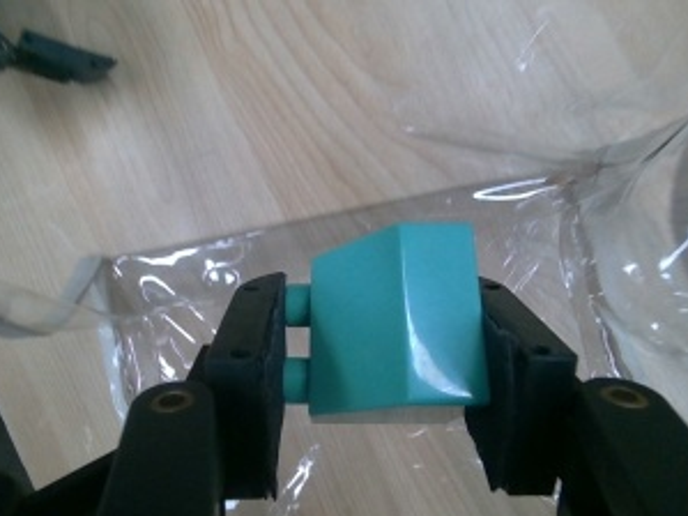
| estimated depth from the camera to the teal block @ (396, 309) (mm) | 84 |
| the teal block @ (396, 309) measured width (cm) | 3 |
